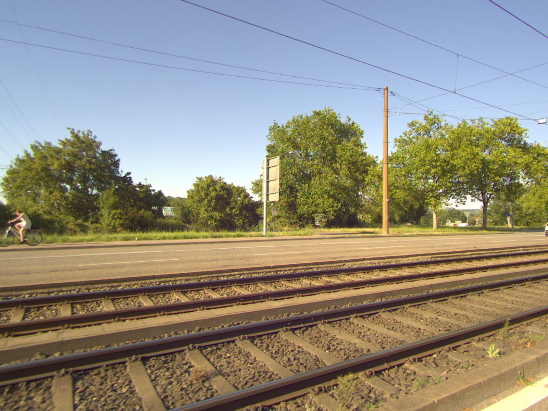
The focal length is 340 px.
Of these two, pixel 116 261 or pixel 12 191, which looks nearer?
pixel 116 261

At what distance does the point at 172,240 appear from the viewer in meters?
17.9

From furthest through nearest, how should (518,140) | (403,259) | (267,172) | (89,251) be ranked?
(518,140) → (267,172) → (89,251) → (403,259)

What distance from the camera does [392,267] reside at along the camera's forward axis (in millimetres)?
10499

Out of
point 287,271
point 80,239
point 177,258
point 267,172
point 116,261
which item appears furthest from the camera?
point 267,172

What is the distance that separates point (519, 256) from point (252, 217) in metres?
41.6

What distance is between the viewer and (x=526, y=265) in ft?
33.5

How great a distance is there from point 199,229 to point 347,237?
39.6 ft

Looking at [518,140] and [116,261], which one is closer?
[116,261]

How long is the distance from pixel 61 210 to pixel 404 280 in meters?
25.3

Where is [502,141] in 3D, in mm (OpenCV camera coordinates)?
(25899, -6936, 39436)

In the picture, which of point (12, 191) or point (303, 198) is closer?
point (12, 191)

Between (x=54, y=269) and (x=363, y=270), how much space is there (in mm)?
8438

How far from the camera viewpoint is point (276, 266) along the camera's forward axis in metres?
9.32

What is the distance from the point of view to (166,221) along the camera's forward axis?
2772cm

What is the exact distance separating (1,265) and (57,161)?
17.4m

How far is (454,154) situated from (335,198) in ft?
46.1

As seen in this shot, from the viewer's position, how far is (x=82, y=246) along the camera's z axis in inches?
603

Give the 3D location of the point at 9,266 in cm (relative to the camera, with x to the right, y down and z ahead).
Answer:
(-729, 161, 899)

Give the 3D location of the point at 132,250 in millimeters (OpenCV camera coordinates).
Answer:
(-5745, 1760, 13438)

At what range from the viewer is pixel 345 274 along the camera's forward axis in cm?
933

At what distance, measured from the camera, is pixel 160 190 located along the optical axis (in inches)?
1338

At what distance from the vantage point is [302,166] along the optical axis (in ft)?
150
